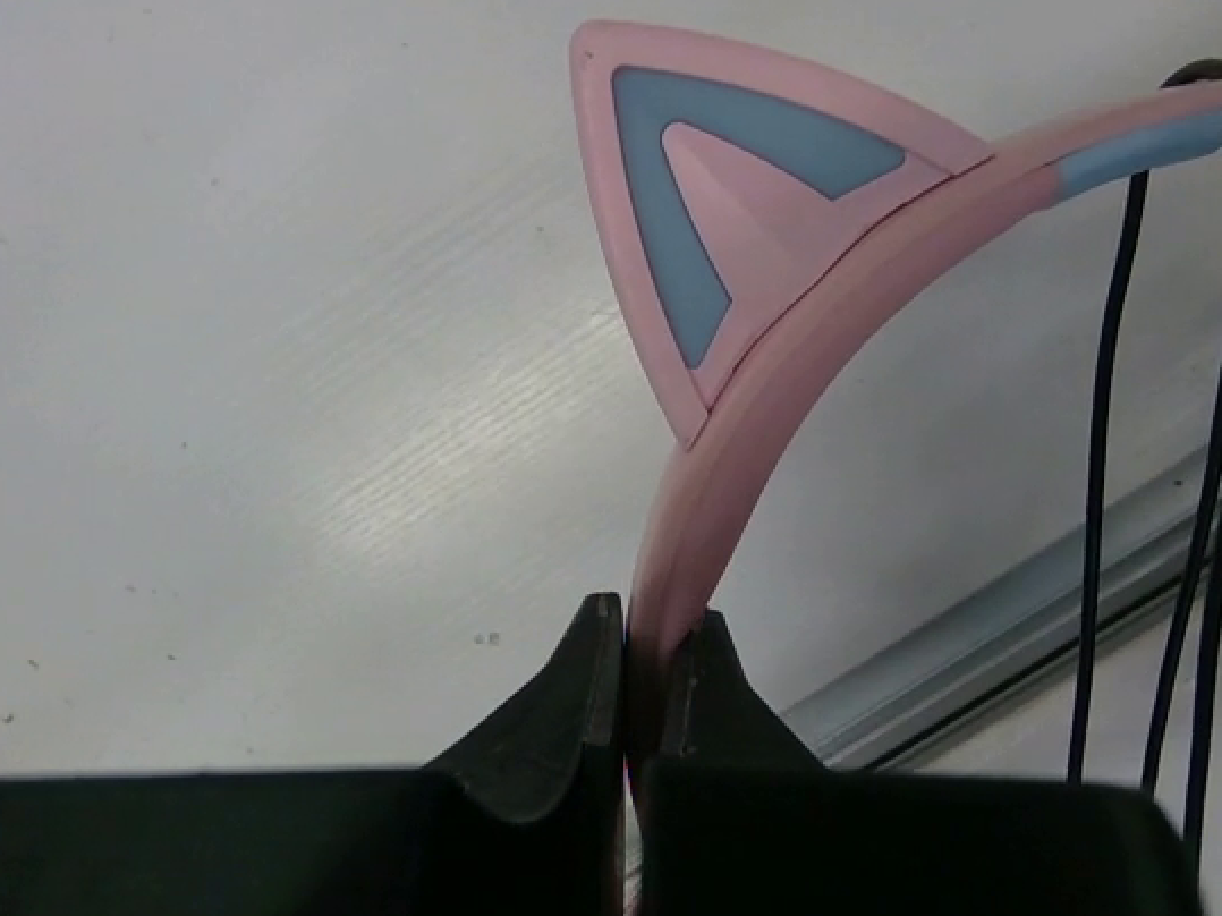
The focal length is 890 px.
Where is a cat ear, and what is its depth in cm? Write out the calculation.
Pixel: (744, 164)
Edges: (581, 31), (819, 277)
Span in pixels = √((819 - 581)² + (277 - 31)²) = 342 px
Physical span ≈ 4.1 cm
Distance = focal length · physical span / span in pixels = 890 · 4.1 / 342 = 10.7 cm
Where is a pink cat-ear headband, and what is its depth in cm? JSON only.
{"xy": [778, 198], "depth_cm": 11.0}
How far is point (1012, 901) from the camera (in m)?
0.031
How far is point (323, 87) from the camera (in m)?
0.288
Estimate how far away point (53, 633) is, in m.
0.329
